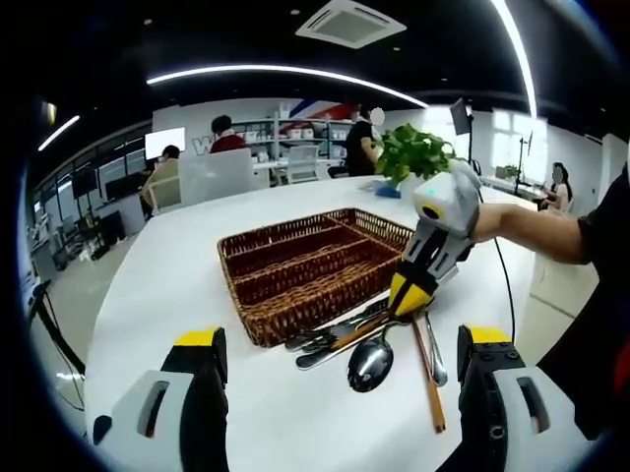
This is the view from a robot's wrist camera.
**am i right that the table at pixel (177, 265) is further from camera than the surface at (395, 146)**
no

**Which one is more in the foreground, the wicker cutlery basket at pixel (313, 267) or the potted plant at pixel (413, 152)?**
wicker cutlery basket

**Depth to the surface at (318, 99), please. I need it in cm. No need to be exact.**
411

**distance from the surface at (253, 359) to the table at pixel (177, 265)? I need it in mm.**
320

